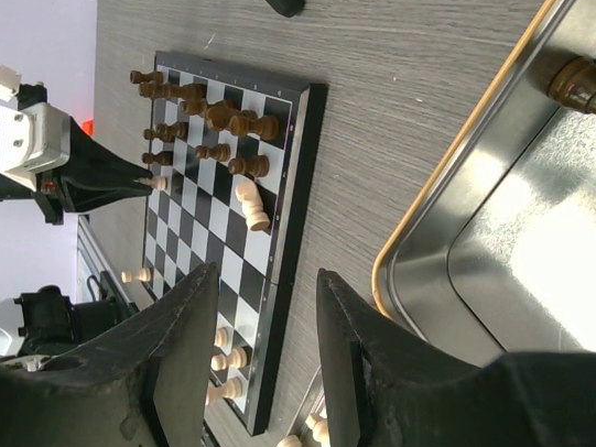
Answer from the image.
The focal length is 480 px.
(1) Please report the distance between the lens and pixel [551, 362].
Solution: 3.6cm.
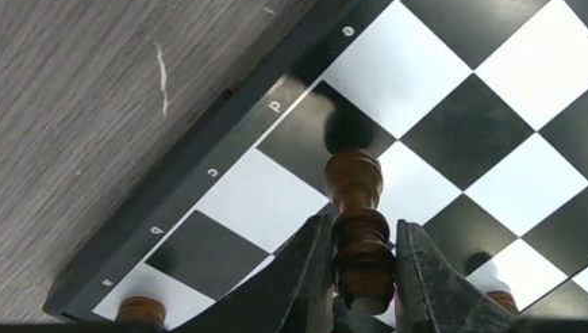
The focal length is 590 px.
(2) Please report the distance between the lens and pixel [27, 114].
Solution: 20.0cm.
